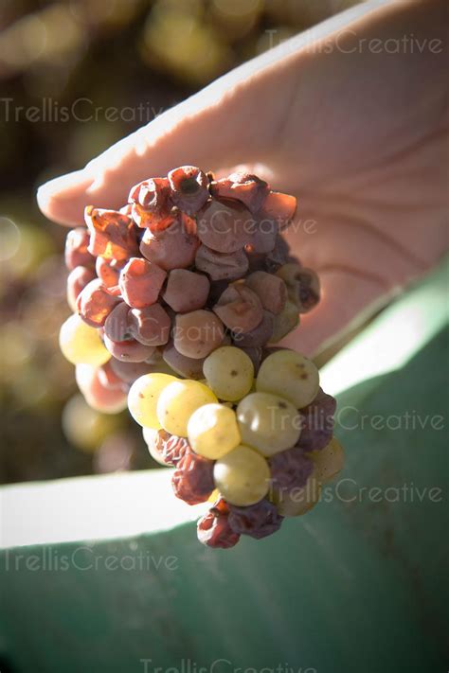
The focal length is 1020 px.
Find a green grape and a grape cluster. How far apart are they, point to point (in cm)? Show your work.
Green grape: pixel (268, 422), depth ≈ 23.3 cm
Grape cluster: pixel (205, 345), depth ≈ 24.6 cm
Gap in the image plane ≈ 2.3 cm
Depth gap = 24.6 − 23.3 = 1.3 cm
Total distance = √(gap in the image plane² + depth gap²) = √(2.3² + 1.3²) = 2.6 cm
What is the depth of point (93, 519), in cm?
28.9
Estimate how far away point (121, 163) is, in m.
0.29
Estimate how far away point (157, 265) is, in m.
0.25
